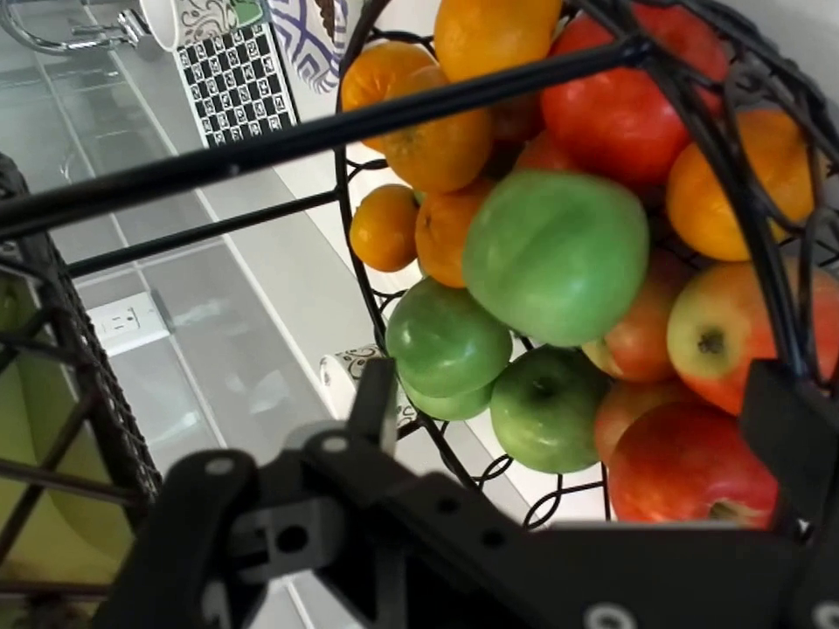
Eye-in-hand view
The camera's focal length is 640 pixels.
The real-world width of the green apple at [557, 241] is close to 6.9 centimetres.
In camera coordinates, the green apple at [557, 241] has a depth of 23.0 centimetres.
